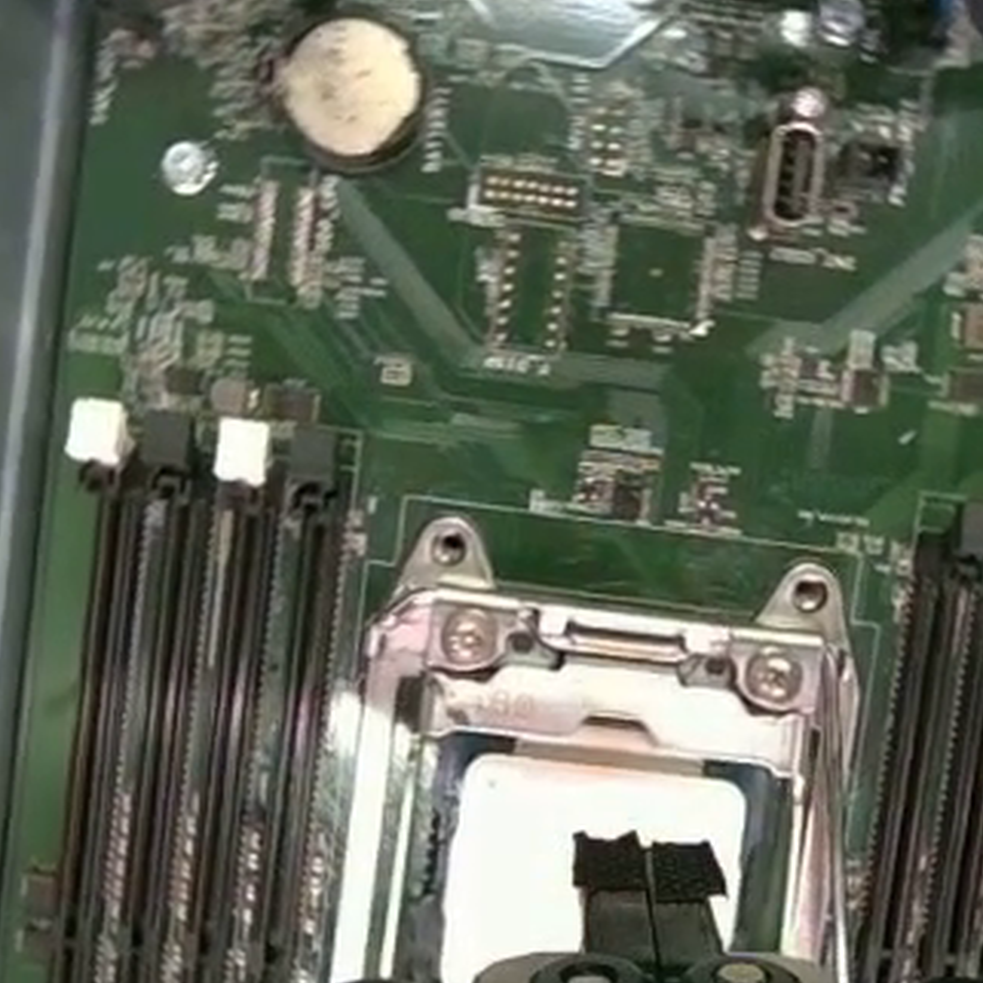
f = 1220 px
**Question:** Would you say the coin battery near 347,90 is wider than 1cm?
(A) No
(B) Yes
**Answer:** B

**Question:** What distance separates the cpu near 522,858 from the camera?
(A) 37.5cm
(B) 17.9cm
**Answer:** B

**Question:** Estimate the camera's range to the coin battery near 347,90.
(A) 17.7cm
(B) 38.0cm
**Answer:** A

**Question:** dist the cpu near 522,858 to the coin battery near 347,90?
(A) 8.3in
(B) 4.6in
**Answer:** B

